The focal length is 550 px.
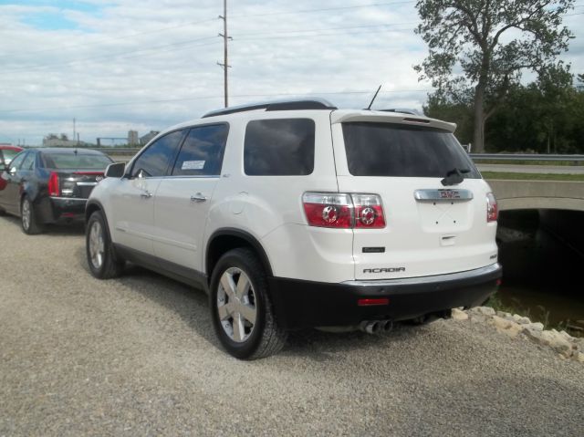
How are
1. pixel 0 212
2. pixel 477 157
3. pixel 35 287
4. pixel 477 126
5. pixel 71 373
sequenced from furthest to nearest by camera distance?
pixel 477 126, pixel 477 157, pixel 0 212, pixel 35 287, pixel 71 373

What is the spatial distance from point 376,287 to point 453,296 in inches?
26.6

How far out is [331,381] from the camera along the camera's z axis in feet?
12.1

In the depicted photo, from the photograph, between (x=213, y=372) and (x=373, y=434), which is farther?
(x=213, y=372)

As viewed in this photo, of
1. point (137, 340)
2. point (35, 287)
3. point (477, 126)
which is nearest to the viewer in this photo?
point (137, 340)

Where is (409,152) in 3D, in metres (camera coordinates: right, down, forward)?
(0.80, -0.45, 3.76)

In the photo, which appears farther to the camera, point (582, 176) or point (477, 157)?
point (477, 157)

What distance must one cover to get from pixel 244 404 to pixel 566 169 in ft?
51.3

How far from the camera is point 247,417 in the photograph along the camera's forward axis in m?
3.18

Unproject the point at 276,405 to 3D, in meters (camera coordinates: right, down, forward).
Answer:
(-0.10, 1.13, 3.33)

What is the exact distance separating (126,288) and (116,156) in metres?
25.4

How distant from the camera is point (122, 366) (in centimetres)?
386

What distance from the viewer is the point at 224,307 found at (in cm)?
413

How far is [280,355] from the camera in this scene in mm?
4109

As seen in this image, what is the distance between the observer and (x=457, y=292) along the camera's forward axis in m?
3.68

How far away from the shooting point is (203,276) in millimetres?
4477

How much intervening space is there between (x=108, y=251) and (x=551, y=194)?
31.1 ft

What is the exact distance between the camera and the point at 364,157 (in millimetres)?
3547

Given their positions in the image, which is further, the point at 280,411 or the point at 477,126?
the point at 477,126

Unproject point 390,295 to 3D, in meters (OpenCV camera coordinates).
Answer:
(0.60, 0.47, 3.36)

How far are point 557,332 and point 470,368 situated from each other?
2.84m

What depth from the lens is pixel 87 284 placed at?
20.4 ft

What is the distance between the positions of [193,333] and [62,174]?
5.73m
